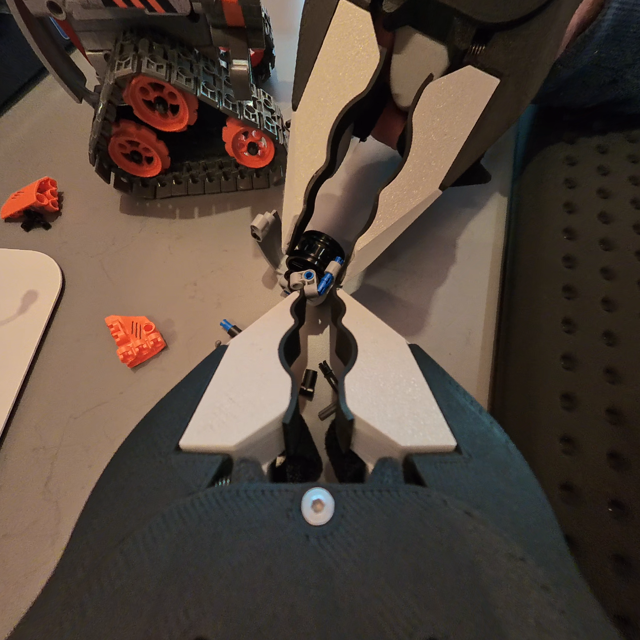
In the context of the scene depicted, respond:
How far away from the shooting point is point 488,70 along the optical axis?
10.1 centimetres

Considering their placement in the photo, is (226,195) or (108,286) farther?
(226,195)

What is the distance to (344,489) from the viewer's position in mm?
52

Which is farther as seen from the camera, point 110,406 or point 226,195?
point 226,195

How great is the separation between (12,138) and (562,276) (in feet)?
1.384

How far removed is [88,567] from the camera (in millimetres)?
45

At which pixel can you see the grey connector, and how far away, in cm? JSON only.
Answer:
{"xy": [304, 278], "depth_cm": 14.2}

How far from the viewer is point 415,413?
0.232 feet

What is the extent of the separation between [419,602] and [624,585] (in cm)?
15.9

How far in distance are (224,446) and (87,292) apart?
0.182 metres

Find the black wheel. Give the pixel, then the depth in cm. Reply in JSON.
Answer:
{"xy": [313, 251], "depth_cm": 14.9}

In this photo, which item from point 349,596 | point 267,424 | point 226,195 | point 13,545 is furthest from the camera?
point 226,195

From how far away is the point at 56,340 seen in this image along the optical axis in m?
0.168

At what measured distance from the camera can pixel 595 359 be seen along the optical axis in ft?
0.485

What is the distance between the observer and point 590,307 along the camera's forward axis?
157mm

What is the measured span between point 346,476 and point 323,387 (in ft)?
0.160

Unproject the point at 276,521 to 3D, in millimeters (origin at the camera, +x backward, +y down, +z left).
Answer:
(-47, 35, 8)

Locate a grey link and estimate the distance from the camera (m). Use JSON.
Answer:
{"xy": [263, 225], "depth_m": 0.150}

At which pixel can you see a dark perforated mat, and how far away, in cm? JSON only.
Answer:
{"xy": [571, 311], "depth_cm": 15.7}

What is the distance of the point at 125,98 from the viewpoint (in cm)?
15.5

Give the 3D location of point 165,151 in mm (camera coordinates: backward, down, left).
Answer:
(-188, -118, 108)
